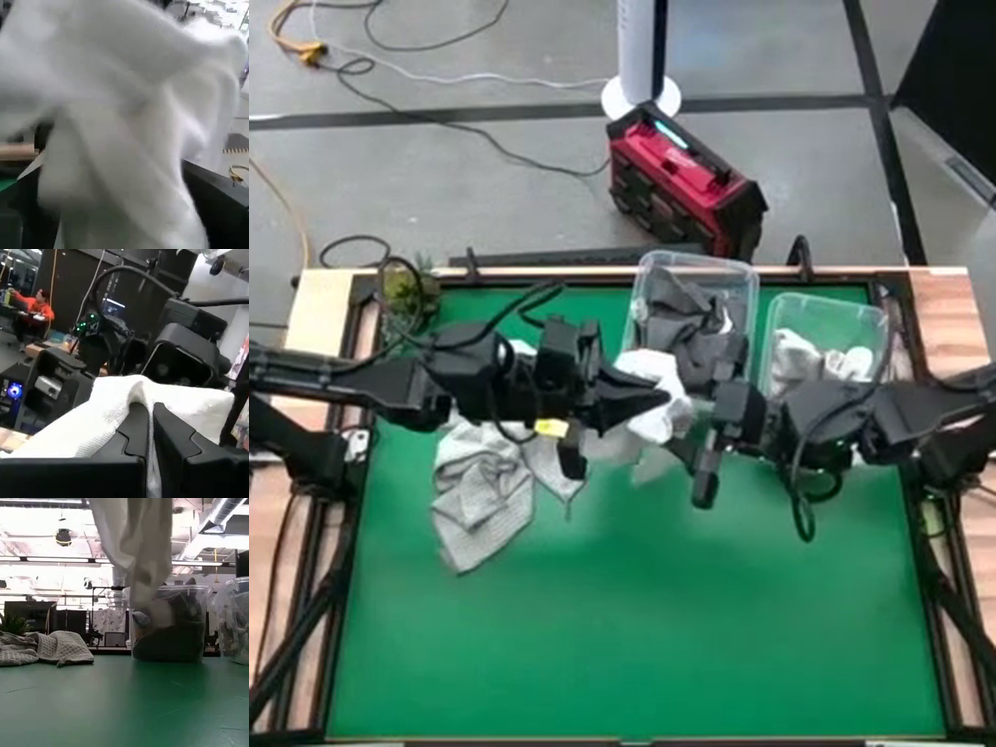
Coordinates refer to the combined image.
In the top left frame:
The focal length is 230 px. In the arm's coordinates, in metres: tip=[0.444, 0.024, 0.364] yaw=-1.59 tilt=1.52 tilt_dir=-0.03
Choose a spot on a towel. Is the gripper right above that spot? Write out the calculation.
Towel: pixel (115, 104)
Where the gripper would land: (120, 163)
Error right in the picture ≈ -0.009 m
Error up in the picture ≈ -0.012 m, ignoring height (the point only appears above the landing spot because of the viewpoint)
Picture right, in the arm's axes = (cos(yaw), sin(yaw)) = (cos(-1.59), sin(-1.59)) = (-0.019, -1.000)
Picture up, in the arm's axes = (-sin(yaw), cos(yaw)) = (1.000, -0.019)
Move = error right × picture right + error up × picture up = -0.009 × (-0.019, -1.000) + (-0.012) × (1.000, -0.019) = (-0.012, 0.009) m
New position = tip + move = (0.444, 0.024) + (-0.012, 0.009) = (0.432, 0.033) m
Distance to move = √((-0.012)² + 0.009²) = 0.015 m
Lined up (within 0.02 m)? 0.015 < 0.02, so yes
